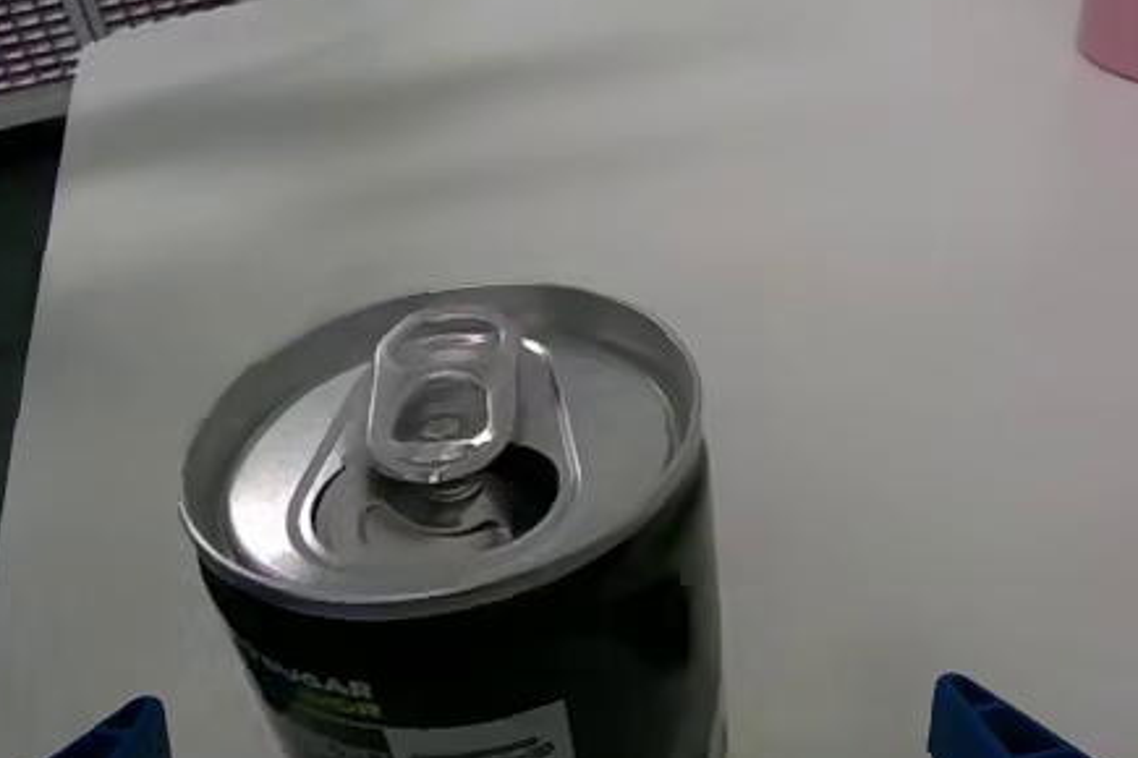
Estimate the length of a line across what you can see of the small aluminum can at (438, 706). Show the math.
Real span ≈ 4.7 cm
Opposite edges: (270, 719), (719, 687)
Span in the image = √((719 − 270)² + (719 − 687)²) = 450 px
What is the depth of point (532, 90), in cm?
51.0
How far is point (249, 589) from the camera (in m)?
0.090
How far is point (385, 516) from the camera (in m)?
0.097
